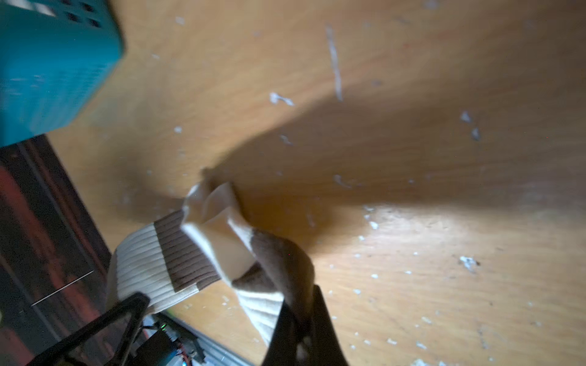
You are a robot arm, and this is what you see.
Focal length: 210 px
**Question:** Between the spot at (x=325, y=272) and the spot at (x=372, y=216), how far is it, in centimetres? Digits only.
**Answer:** 6.2

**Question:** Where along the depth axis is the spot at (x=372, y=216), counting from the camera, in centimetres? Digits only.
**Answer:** 11.9

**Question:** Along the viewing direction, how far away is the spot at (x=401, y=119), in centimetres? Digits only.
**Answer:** 9.5

